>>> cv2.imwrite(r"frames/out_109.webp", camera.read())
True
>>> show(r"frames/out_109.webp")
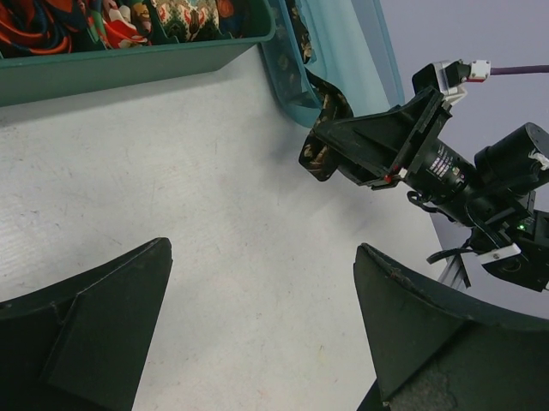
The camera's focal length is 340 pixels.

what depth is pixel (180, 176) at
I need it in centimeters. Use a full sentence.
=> Pixel (180, 176) has a depth from the camera of 32.8 centimetres.
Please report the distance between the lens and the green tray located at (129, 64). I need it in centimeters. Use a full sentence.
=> From where the picture was taken, the green tray located at (129, 64) is about 24.8 centimetres away.
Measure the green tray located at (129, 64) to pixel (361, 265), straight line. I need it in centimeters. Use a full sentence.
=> Taking depth into account, the green tray located at (129, 64) and pixel (361, 265) are 22.3 centimetres apart.
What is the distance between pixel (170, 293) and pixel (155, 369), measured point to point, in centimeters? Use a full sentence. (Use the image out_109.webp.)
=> The Euclidean distance from pixel (170, 293) to pixel (155, 369) measures 6.2 centimetres.
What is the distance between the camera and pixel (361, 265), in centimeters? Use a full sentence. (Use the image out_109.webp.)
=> The z-distance from the camera to pixel (361, 265) is 13.5 centimetres.
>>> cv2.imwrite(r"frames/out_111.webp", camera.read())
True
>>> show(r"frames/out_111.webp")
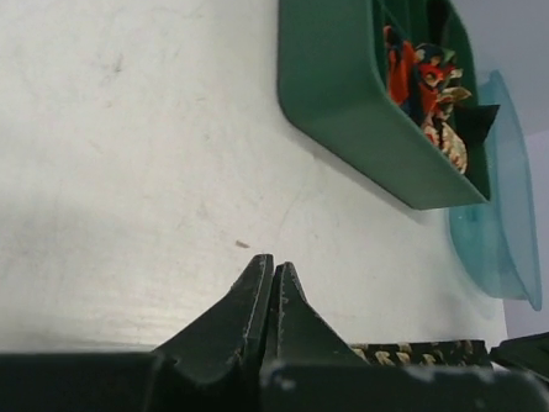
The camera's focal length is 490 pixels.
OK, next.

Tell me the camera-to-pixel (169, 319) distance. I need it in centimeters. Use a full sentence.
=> From the lens, pixel (169, 319) is about 24.8 centimetres away.
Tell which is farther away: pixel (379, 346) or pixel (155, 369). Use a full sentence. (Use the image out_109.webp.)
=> Of pixel (379, 346) and pixel (155, 369), the camera is farther from pixel (155, 369).
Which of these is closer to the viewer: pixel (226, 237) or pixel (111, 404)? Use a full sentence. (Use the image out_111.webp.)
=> Depth-wise, of pixel (226, 237) and pixel (111, 404), the nearer is pixel (111, 404).
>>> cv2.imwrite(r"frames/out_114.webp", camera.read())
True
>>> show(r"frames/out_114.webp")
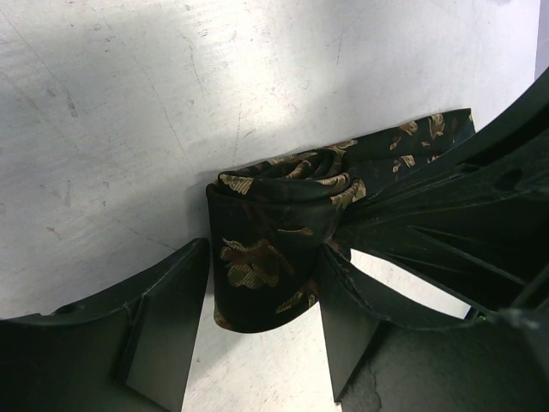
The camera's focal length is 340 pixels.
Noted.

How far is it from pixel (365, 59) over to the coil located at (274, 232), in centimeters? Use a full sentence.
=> Pixel (365, 59) and the coil located at (274, 232) sit about 14.4 centimetres from each other.
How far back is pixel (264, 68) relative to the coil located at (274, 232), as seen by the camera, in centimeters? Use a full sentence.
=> Depth-wise, pixel (264, 68) exceeds the coil located at (274, 232) by 3.2 centimetres.
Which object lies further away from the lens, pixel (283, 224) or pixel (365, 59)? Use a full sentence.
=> Looking at pixel (283, 224) and pixel (365, 59), the one further back is pixel (365, 59).
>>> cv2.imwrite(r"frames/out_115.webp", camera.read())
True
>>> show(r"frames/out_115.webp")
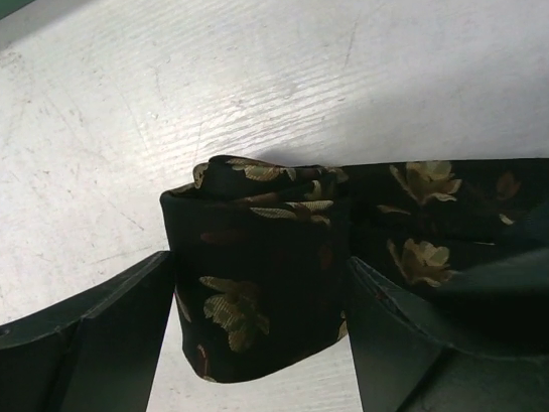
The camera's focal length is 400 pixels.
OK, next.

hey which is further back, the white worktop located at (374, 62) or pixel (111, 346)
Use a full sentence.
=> Out of the white worktop located at (374, 62) and pixel (111, 346), the one further from the camera is the white worktop located at (374, 62).
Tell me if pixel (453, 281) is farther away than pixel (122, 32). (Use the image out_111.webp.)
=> yes
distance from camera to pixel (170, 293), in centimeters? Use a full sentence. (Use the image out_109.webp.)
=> Along the camera's viewing axis, pixel (170, 293) is 30.0 centimetres out.
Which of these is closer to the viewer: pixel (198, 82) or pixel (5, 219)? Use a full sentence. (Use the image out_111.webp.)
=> Comparing pixel (198, 82) and pixel (5, 219), the smaller distance from the camera belongs to pixel (5, 219).
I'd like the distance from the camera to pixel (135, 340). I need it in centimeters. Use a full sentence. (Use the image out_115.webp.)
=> The range from the camera to pixel (135, 340) is 10.7 centimetres.
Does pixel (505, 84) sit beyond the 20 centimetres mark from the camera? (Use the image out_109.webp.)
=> yes
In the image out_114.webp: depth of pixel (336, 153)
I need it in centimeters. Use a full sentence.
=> Pixel (336, 153) lies at roughly 18.2 centimetres from the camera.
